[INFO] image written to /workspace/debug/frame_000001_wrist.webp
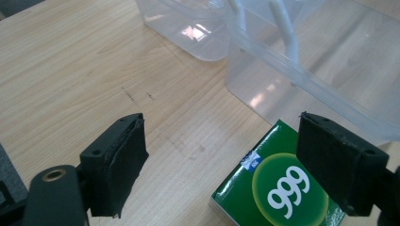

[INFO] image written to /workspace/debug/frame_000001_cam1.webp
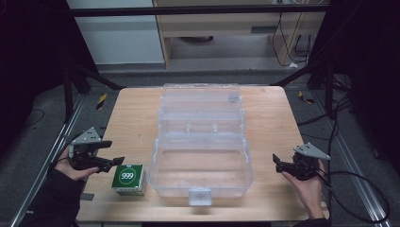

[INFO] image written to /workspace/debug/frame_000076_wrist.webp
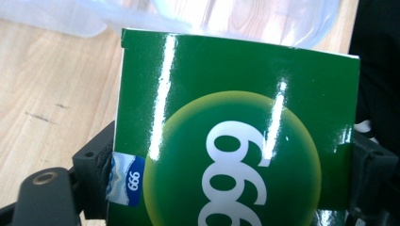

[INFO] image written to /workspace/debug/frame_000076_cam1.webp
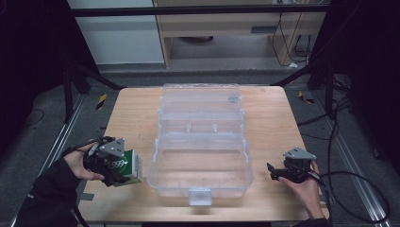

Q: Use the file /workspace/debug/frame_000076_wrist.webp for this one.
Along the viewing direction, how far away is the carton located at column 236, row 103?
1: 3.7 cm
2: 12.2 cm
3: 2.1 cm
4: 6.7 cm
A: 4
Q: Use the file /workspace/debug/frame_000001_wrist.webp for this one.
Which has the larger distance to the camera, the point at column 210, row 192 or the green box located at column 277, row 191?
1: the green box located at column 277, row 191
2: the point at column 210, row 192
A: 2
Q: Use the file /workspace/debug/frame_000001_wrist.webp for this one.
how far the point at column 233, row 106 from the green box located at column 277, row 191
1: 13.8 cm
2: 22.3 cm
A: 1
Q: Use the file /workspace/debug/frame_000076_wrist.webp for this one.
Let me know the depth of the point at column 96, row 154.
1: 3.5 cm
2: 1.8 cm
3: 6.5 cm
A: 3
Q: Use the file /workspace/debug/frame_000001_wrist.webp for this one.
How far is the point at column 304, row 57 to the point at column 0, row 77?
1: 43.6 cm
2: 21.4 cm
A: 1
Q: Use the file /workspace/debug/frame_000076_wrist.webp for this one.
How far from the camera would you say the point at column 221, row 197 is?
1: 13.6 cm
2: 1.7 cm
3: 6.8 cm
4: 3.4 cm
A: 3
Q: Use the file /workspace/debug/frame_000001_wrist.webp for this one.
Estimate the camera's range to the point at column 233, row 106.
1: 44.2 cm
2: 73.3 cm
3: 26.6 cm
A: 3
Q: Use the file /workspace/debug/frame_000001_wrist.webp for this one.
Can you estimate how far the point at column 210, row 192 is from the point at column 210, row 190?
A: 0.2 cm
